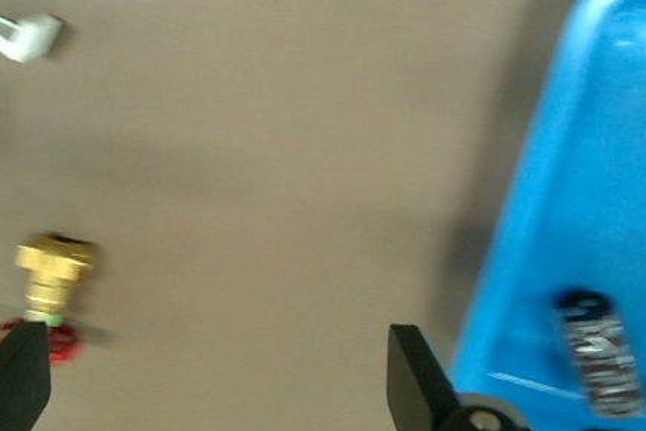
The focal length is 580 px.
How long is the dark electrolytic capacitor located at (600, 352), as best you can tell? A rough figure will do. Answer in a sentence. Tip to tip, the dark electrolytic capacitor located at (600, 352) measures about 7 cm.
